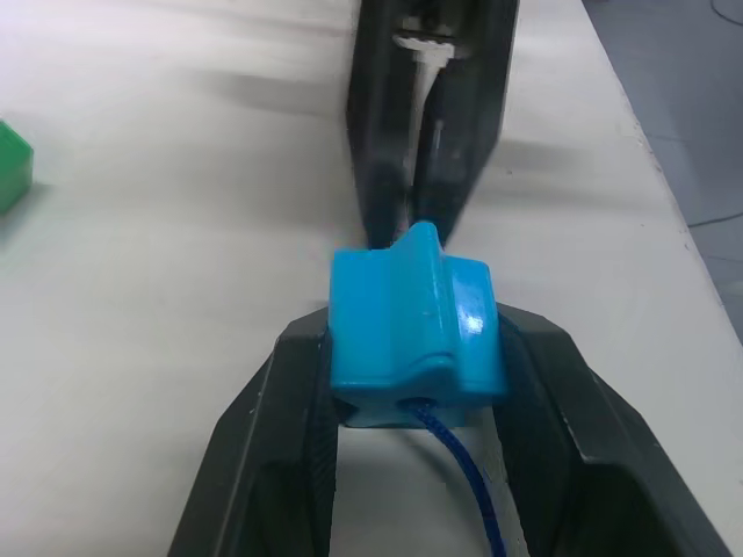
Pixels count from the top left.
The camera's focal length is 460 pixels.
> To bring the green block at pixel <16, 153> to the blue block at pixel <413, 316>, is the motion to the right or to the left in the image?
Right
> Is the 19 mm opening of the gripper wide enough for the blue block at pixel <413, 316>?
No
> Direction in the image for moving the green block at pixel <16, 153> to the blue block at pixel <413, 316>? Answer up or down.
Down
